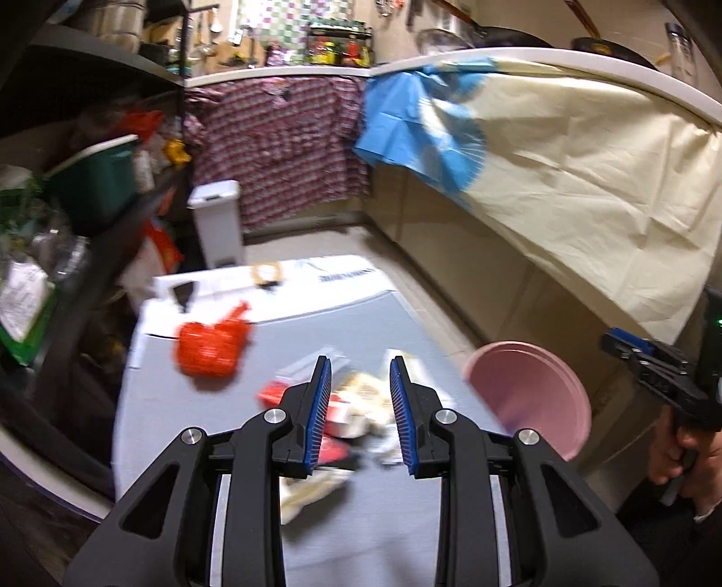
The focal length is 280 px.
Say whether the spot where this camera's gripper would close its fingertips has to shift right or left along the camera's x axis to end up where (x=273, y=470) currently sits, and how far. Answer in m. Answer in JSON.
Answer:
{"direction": "left", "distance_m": 0.023}

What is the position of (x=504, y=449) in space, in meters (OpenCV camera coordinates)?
(0.043, 0.047, 0.066)

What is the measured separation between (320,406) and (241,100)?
1.228m

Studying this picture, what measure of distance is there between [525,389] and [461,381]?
0.856ft

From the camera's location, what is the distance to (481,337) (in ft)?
2.627

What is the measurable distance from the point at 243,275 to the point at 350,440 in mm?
347

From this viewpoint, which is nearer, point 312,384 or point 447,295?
point 312,384

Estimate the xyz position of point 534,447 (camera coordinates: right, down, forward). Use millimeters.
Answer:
(49, 43, 58)

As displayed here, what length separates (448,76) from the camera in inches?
22.05

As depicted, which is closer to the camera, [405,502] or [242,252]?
[405,502]

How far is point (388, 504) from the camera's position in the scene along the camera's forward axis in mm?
220

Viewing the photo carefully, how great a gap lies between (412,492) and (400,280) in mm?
914

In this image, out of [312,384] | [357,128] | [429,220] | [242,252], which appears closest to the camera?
[312,384]

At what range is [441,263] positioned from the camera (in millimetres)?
887

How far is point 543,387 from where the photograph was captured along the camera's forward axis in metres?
0.440

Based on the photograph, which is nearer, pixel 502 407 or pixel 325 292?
pixel 325 292

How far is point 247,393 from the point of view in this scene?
12.43 inches

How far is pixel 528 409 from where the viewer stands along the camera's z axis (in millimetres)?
470

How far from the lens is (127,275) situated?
463 mm

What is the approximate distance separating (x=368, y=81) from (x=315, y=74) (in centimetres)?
23.9

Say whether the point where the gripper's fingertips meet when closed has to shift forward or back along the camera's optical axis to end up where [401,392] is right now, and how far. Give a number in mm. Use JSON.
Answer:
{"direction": "back", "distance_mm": 36}

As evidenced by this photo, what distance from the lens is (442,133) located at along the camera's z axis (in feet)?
2.100

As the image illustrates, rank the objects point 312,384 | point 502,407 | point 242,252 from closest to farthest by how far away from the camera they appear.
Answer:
point 312,384, point 502,407, point 242,252

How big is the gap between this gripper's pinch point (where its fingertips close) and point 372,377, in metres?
0.202

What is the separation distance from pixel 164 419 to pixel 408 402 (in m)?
0.333

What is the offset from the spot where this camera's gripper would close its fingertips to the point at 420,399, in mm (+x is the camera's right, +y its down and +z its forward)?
(20, 1, -42)

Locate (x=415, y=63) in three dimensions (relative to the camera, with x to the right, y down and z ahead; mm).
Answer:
(179, -760, 670)
